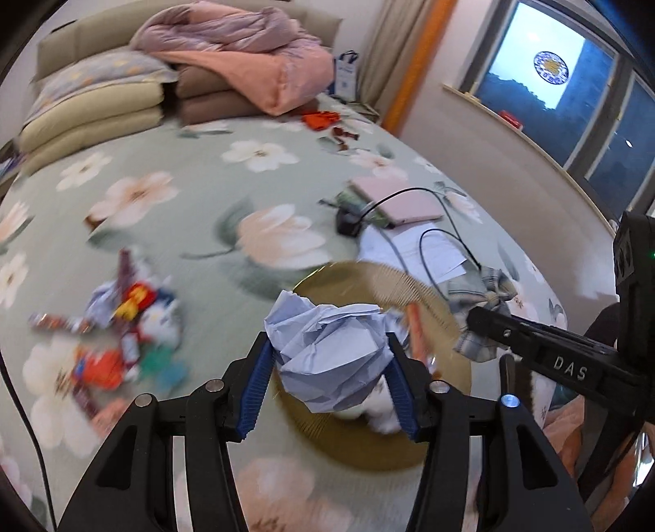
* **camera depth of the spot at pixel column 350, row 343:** 0.089m
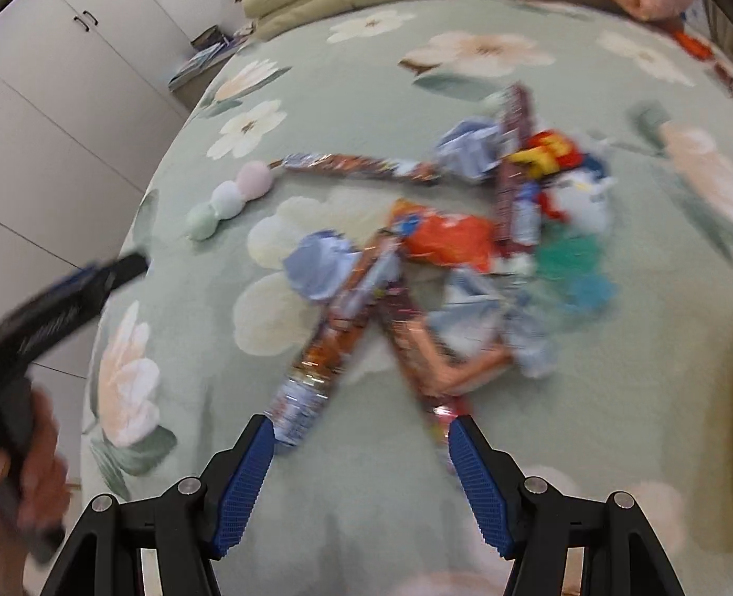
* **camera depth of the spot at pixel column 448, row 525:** 0.151m
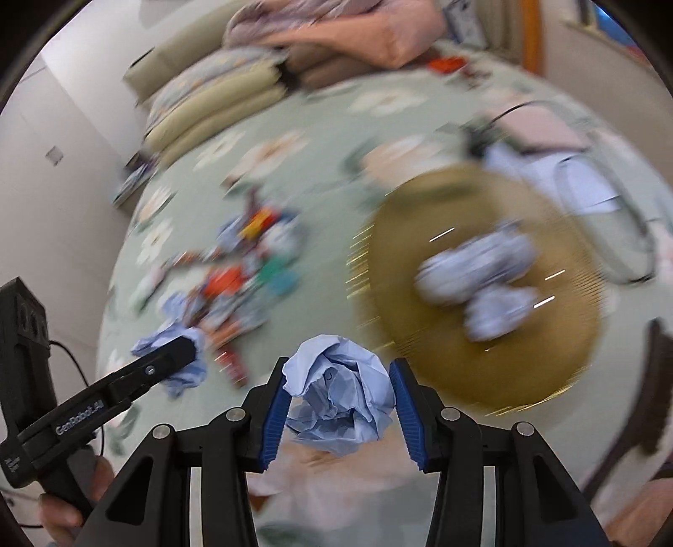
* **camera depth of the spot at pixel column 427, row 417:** 0.074m
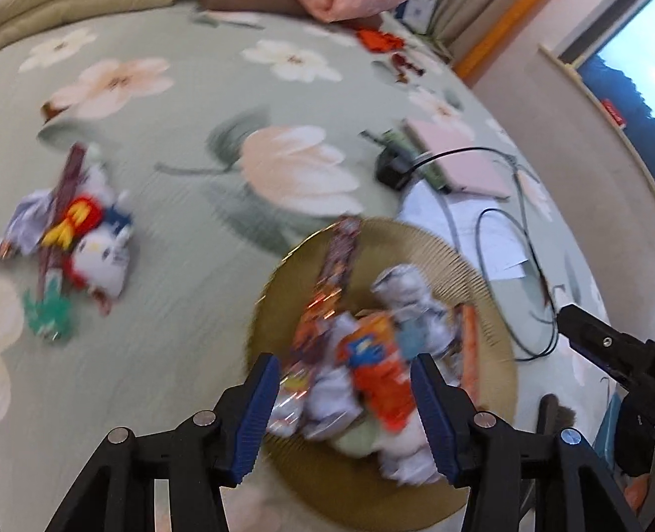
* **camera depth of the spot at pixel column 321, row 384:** 0.199m
